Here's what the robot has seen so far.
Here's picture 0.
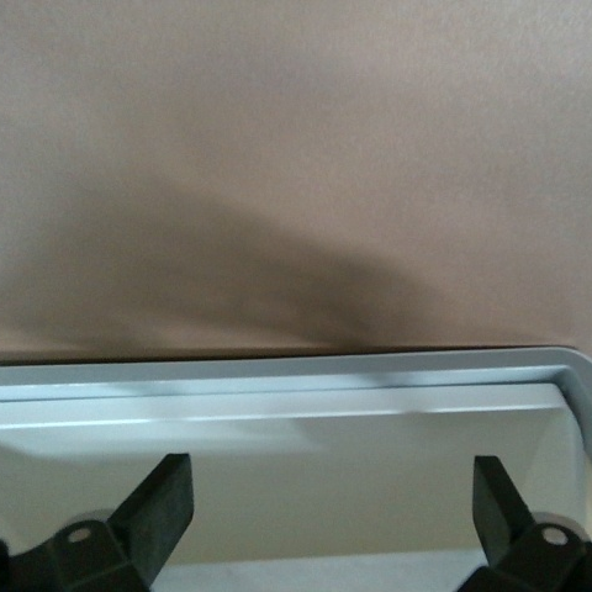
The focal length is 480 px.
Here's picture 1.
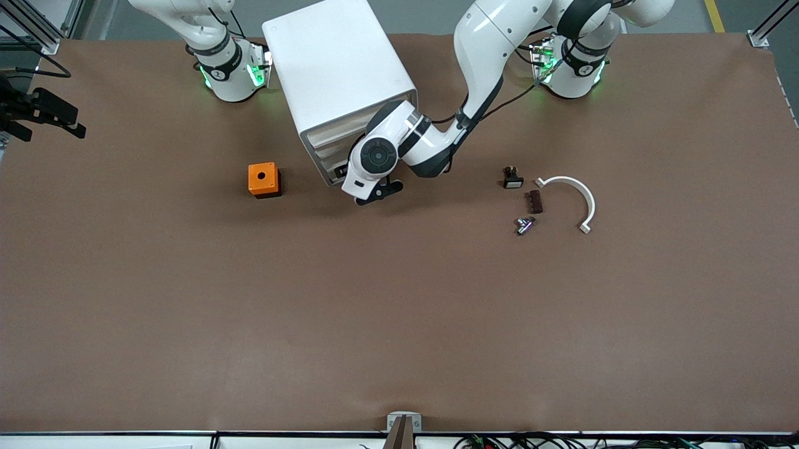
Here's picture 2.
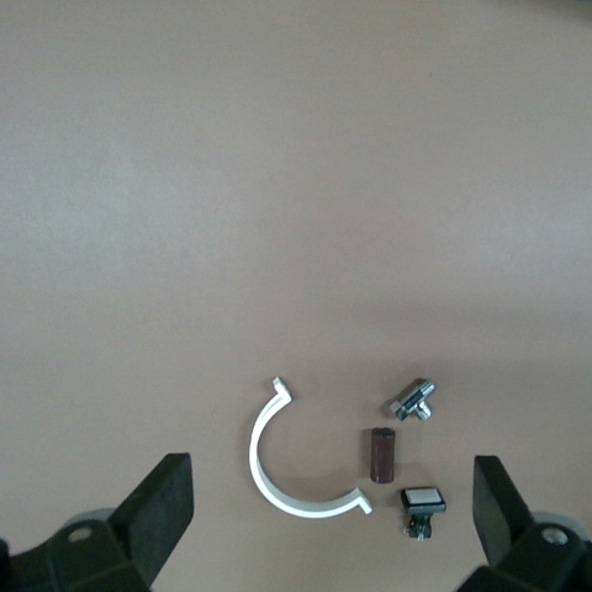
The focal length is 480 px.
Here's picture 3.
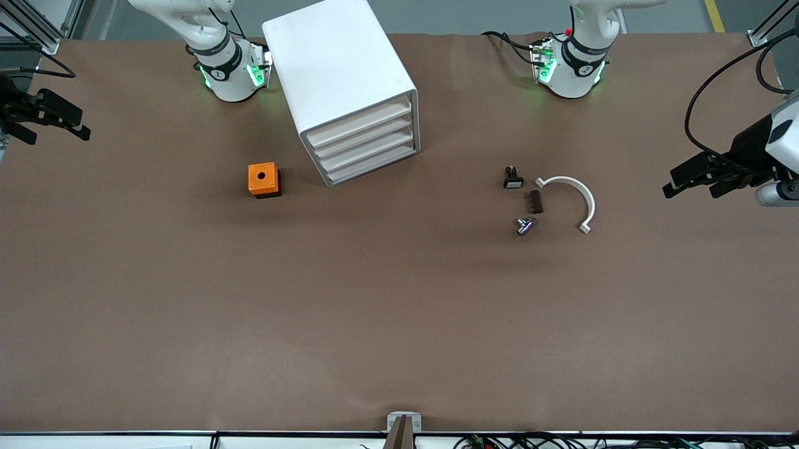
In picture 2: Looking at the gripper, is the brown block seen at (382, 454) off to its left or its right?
Right for the brown block seen at (382, 454).
